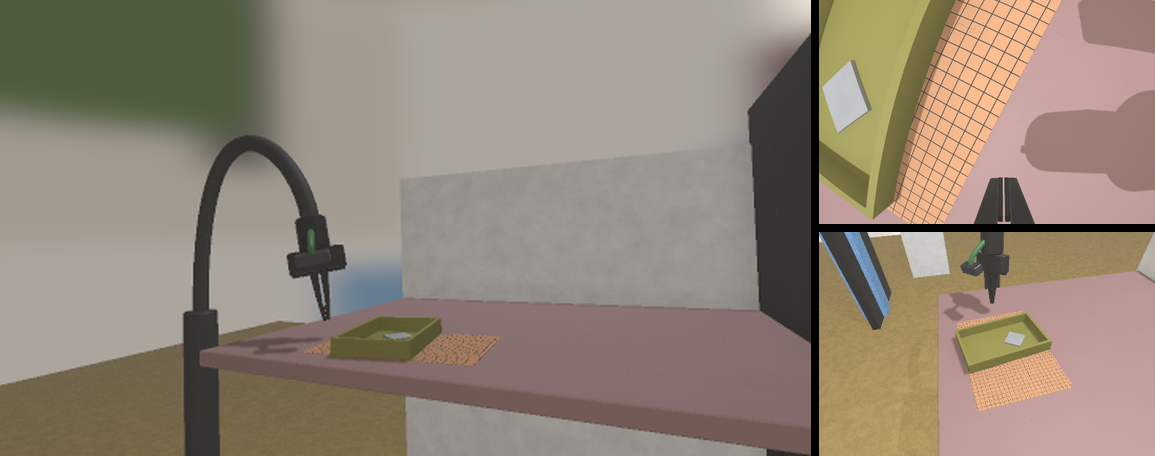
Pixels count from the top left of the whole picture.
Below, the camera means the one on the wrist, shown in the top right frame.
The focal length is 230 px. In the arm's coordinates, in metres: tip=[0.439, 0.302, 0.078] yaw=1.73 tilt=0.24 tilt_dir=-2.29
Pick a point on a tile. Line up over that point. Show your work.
Tile: at (845, 97)
Spot straight below the gripper: (1011, 160)
Gap right in the picture ≈ -0.144 m
Gap up in the picture ≈ 0.051 m
Picture right, in the arm's axes = (cos(yaw), sin(yaw)) = (cos(1.73), sin(1.73)) = (-0.159, 0.987)
Picture up, in the arm's axes = (-sin(yaw), cos(yaw)) = (-0.987, -0.159)
Move = gap right × picture right + gap up × picture up = -0.144 × (-0.159, 0.987) + 0.051 × (-0.987, -0.159) = (-0.027, -0.150) m
Goal = tip + move = (0.439, 0.302) + (-0.027, -0.150) = (0.412, 0.152) m
Distance to move = √((-0.027)² + (-0.150)²) = 0.152 m
Already lined up (within 0.02 m)? 0.152 ≥ 0.02, so no
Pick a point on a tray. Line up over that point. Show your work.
Tray: at (874, 61)
Spot straight below the gripper: (1011, 160)
Gap right in the picture ≈ -0.110 m
Gap up in the picture ≈ 0.078 m
Picture right, in the arm's axes = (cos(yaw), sin(yaw)) = (cos(1.73), sin(1.73)) = (-0.159, 0.987)
Picture up, in the arm's axes = (-sin(yaw), cos(yaw)) = (-0.987, -0.159)
Move = gap right × picture right + gap up × picture up = -0.110 × (-0.159, 0.987) + 0.078 × (-0.987, -0.159) = (-0.059, -0.121) m
Goal = tip + move = (0.439, 0.302) + (-0.059, -0.121) = (0.380, 0.181) m
Distance to move = √((-0.059)² + (-0.121)²) = 0.135 m
Already lined up (within 0.02 m)? 0.135 ≥ 0.02, so no
